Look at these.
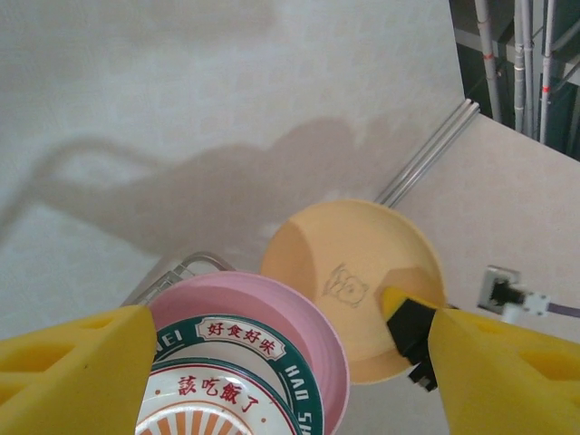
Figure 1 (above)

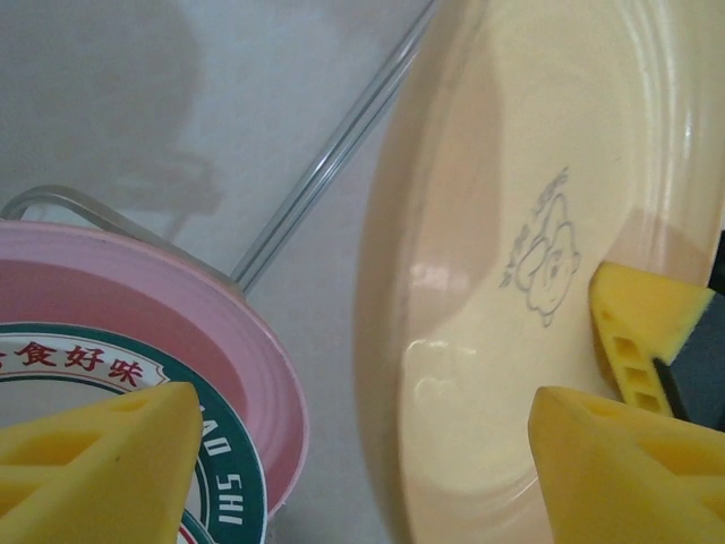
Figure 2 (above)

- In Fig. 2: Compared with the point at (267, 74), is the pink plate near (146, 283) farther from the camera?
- no
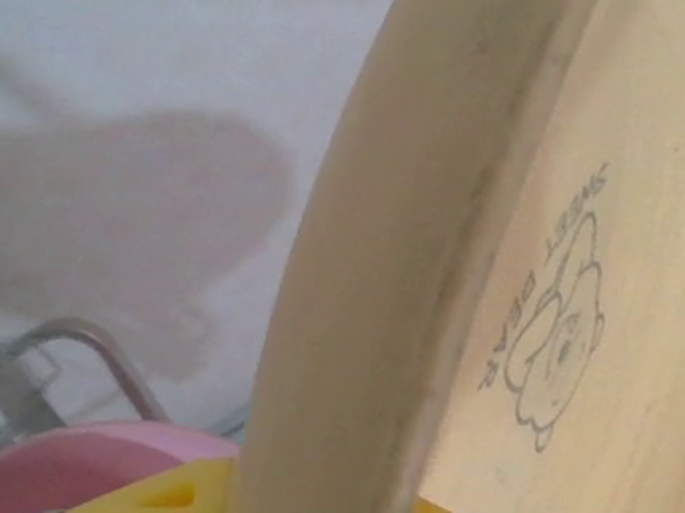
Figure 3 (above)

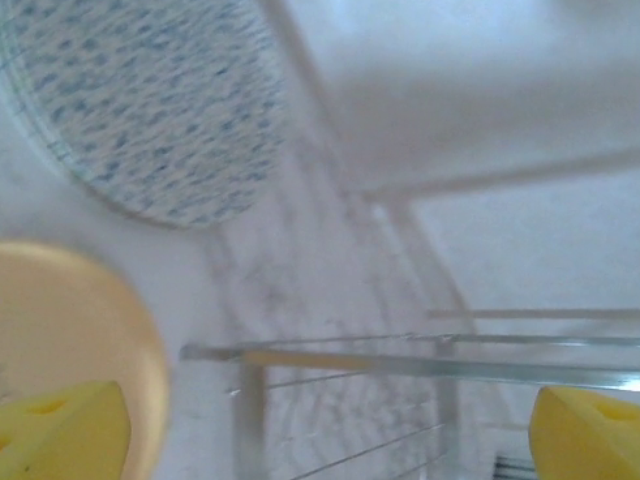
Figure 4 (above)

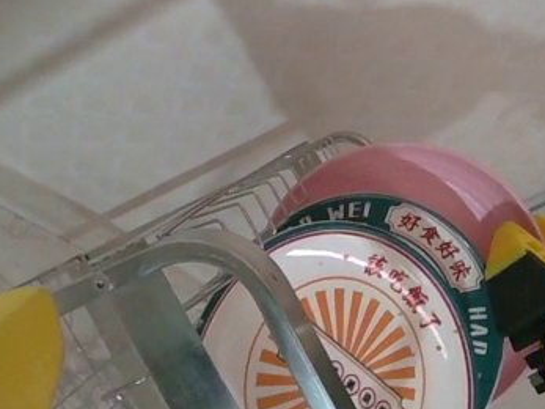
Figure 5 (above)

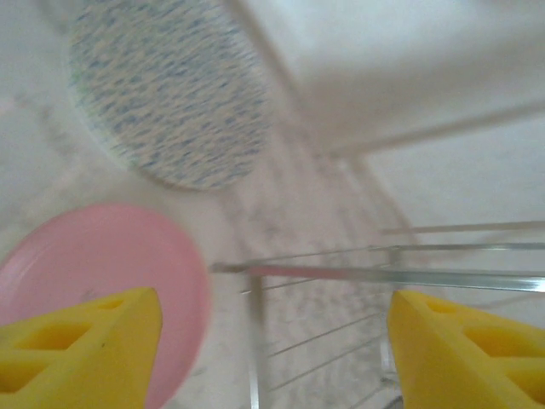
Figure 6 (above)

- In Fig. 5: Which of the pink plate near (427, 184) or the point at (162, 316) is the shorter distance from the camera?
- the point at (162, 316)
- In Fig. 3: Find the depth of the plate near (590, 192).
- 5.4 inches
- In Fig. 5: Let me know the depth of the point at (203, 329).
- 12.1 inches
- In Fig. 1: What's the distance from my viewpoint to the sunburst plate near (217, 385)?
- 10.2 inches
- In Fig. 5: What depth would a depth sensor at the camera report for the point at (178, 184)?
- 29.0 inches
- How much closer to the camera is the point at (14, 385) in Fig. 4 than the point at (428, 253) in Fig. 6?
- 16.8 inches
